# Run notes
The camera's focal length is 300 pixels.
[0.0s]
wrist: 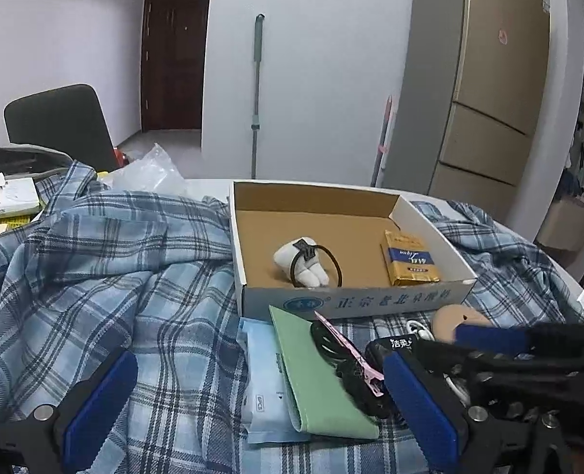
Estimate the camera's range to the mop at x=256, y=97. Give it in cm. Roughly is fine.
About 125 cm
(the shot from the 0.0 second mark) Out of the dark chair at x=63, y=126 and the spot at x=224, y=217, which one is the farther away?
The dark chair at x=63, y=126
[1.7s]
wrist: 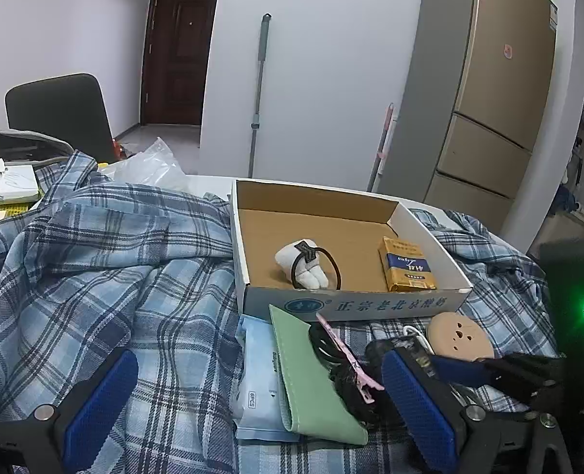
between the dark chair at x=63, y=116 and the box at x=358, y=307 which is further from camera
The dark chair
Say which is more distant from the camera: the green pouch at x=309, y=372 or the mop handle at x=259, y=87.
The mop handle
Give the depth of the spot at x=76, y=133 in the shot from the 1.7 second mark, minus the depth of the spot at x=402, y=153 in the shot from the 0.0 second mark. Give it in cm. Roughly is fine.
-65 cm
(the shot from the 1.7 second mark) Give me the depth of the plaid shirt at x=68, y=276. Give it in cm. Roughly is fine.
About 20 cm
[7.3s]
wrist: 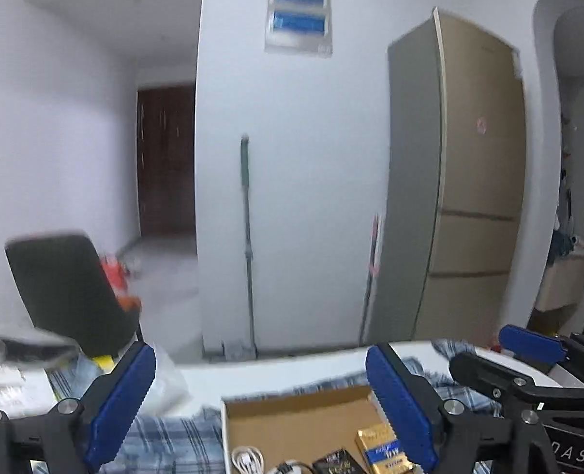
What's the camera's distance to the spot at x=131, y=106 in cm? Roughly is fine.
About 322 cm
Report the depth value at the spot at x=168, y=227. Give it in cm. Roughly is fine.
About 387 cm
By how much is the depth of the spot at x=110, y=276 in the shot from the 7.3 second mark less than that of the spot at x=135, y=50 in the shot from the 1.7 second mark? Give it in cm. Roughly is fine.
75 cm
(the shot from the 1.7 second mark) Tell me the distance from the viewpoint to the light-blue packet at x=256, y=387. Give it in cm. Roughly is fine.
About 15 cm
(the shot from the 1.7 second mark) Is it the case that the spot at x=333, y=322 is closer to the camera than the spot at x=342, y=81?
Yes
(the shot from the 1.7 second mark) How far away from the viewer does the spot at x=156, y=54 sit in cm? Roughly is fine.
About 305 cm
